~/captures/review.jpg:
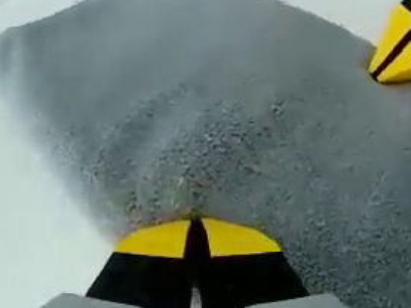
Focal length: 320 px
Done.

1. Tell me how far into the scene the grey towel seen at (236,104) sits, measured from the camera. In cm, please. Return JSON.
{"value_cm": 15.7}
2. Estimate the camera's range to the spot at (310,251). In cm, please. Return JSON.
{"value_cm": 11.5}
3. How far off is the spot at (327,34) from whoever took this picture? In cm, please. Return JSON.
{"value_cm": 19.2}
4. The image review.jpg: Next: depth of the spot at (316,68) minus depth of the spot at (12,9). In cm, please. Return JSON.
{"value_cm": -9.7}
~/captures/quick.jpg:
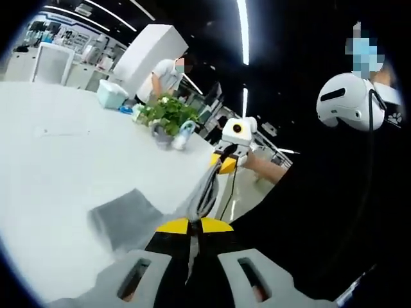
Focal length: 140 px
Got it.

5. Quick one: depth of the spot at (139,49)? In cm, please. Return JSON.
{"value_cm": 239.4}
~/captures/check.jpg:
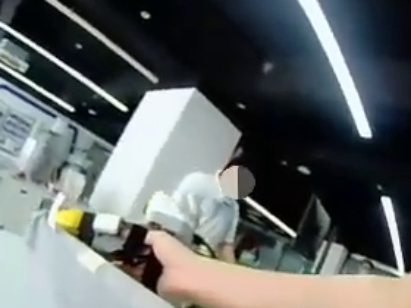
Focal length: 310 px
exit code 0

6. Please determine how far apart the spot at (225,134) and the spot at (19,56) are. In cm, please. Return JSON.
{"value_cm": 471.3}
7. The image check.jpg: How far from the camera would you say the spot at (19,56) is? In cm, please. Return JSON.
{"value_cm": 545.4}
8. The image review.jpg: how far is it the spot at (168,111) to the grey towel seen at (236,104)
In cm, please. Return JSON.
{"value_cm": 3.4}
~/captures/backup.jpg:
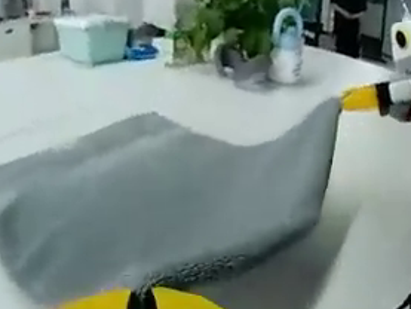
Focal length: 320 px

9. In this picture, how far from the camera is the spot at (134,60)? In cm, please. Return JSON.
{"value_cm": 94.4}
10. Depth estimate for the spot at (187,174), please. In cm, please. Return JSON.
{"value_cm": 38.2}
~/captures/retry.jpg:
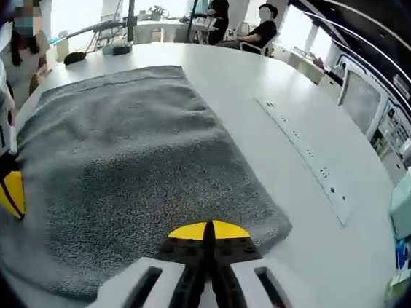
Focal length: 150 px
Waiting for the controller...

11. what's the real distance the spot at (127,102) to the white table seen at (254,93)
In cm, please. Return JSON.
{"value_cm": 24.6}
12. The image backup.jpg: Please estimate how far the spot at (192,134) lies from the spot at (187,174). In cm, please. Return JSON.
{"value_cm": 11.5}
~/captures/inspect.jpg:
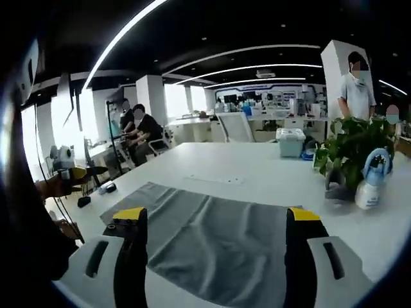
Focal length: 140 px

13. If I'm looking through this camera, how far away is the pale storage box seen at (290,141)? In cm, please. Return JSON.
{"value_cm": 67.8}
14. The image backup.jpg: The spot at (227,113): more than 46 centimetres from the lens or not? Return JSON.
{"value": true}
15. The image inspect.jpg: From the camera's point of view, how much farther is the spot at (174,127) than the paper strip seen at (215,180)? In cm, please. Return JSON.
{"value_cm": 288.1}
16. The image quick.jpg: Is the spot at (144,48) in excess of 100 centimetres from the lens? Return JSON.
{"value": true}
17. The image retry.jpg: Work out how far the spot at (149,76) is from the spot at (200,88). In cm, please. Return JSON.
{"value_cm": 10.4}
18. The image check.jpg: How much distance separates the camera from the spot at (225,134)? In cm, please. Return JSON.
{"value_cm": 418.6}
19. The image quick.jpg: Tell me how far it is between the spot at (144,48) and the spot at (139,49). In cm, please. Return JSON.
{"value_cm": 19.4}
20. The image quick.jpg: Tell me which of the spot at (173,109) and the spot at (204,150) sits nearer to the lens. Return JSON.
{"value": "spot at (173,109)"}
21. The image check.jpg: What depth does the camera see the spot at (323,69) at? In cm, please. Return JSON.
{"value_cm": 260.7}
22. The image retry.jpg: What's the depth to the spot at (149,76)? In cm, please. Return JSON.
{"value_cm": 25.9}
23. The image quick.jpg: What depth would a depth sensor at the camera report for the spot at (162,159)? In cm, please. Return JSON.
{"value_cm": 64.7}
